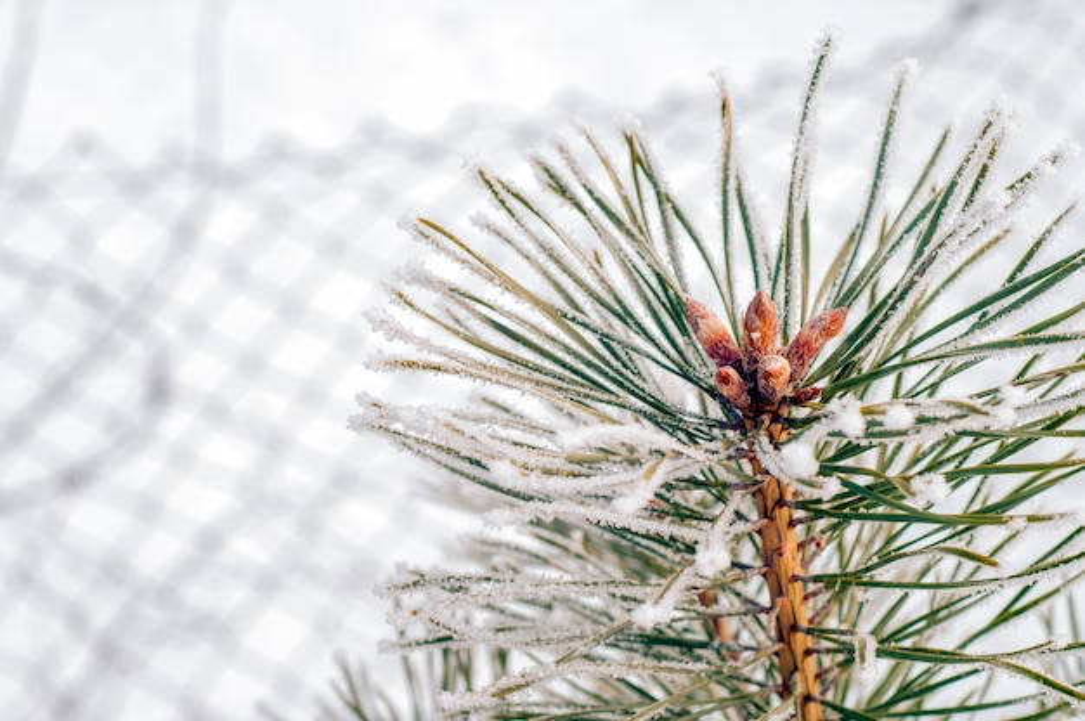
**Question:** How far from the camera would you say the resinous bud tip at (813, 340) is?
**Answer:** Along the camera's viewing axis, the resinous bud tip at (813, 340) is 22.4cm out.

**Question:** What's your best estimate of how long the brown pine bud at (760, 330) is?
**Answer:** The estimated length of the brown pine bud at (760, 330) is 1.2cm.

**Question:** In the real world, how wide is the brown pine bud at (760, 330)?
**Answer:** Edge to edge, the brown pine bud at (760, 330) spans 0.6cm.

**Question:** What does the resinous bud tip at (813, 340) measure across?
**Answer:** To grasp the resinous bud tip at (813, 340), the gripper must open about 0.5cm.

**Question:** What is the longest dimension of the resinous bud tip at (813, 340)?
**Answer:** In real life, the resinous bud tip at (813, 340) is about 1.3cm long.

